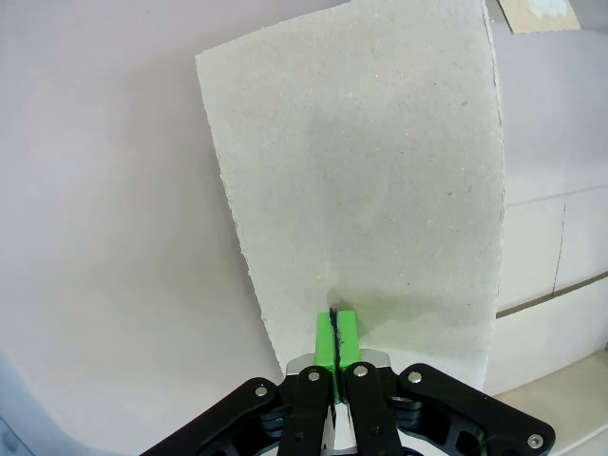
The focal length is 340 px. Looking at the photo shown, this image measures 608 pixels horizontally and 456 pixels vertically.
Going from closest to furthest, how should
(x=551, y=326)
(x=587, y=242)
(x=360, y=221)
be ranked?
1. (x=360, y=221)
2. (x=587, y=242)
3. (x=551, y=326)

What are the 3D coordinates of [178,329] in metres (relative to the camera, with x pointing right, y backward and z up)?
(-0.100, -0.258, -0.079)

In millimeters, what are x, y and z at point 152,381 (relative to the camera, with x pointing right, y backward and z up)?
(-144, -288, -144)

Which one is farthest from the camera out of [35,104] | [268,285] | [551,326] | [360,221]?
[551,326]

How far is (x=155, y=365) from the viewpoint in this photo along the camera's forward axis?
27.8cm

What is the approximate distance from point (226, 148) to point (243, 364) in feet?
0.66

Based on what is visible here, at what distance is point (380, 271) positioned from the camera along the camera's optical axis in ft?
0.44

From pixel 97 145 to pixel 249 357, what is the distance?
0.20m

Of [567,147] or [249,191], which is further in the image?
[567,147]

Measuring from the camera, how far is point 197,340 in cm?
26.3

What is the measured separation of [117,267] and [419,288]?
0.22 meters

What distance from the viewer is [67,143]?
19.8 centimetres

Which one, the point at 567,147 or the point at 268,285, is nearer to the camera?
the point at 268,285

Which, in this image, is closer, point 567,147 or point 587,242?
point 567,147

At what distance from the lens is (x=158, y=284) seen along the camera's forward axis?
0.792ft

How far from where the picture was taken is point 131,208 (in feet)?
0.71

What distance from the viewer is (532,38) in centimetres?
16.5

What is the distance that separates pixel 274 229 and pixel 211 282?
4.55 inches

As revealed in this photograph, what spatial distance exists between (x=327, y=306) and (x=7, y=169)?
274 mm

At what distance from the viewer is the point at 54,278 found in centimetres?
24.4

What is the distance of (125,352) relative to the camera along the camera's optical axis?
274 millimetres

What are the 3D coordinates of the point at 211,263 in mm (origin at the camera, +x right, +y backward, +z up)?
(-63, -233, -22)

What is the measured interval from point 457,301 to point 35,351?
16.22 inches
